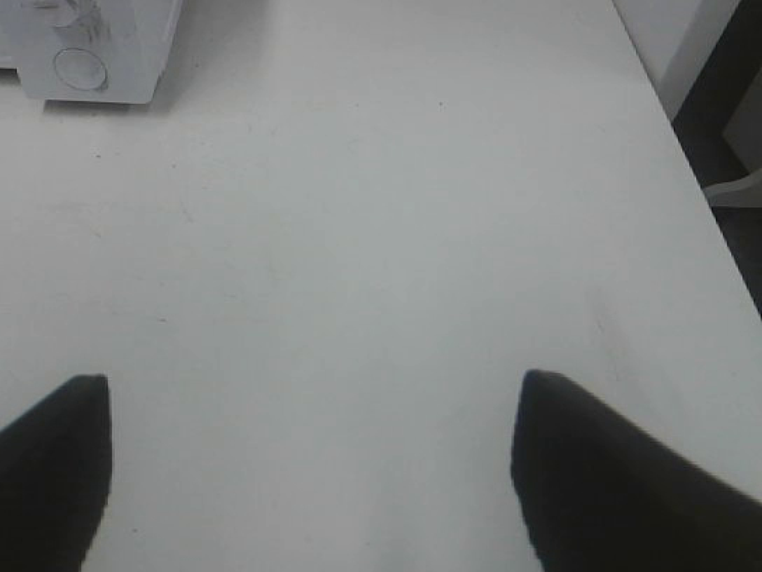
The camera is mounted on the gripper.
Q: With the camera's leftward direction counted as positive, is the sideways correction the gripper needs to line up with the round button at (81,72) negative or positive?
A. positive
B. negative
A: A.
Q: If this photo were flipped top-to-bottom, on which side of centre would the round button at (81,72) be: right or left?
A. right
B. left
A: B.
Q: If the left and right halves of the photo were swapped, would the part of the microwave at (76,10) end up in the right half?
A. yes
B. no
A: A.
